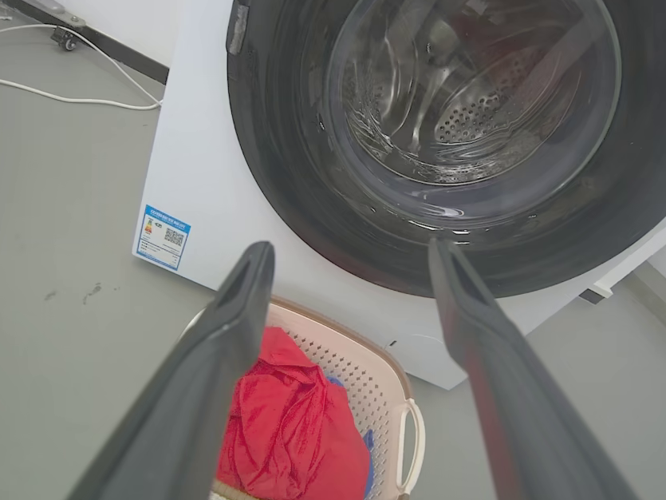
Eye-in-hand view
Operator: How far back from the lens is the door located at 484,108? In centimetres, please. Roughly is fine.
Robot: 43
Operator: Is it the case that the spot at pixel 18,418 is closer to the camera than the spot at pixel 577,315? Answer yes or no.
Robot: yes
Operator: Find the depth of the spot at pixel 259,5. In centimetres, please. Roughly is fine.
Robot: 35
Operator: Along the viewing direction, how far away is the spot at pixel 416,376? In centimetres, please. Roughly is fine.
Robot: 73
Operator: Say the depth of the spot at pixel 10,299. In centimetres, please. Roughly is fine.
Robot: 56
